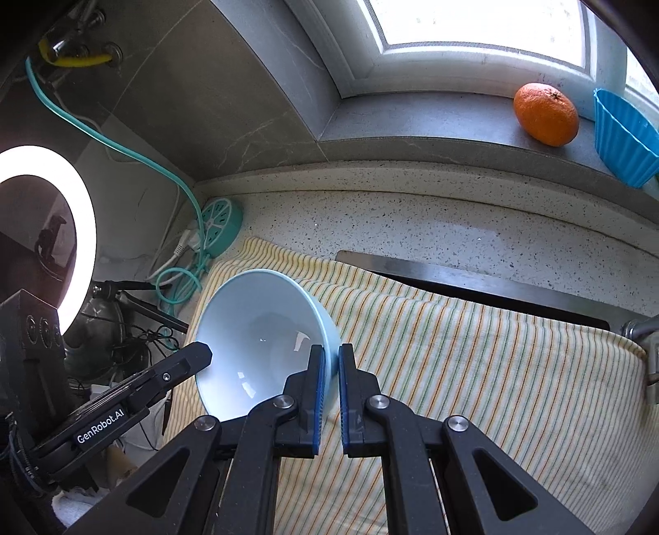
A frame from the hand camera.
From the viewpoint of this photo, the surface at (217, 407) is 145 millimetres away.
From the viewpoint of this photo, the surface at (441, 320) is 210 millimetres away.
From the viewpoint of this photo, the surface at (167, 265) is 368 millimetres away.
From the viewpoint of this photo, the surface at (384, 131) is 247 millimetres away.
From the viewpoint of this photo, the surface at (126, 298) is 297 millimetres away.
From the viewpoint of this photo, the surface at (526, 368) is 162 millimetres away.
